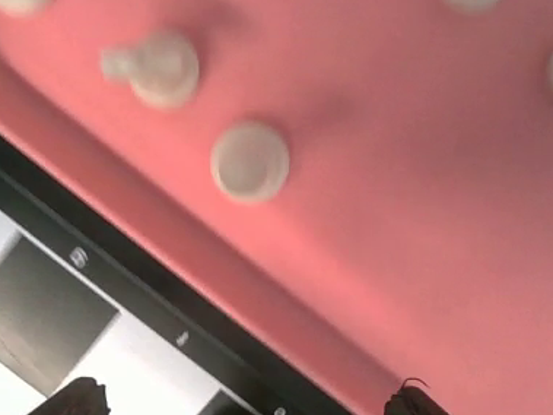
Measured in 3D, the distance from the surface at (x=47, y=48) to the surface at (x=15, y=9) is 1.2 centimeters.
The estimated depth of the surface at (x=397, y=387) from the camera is 15.5 centimeters.
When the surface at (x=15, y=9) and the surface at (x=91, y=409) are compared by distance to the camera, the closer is the surface at (x=91, y=409).
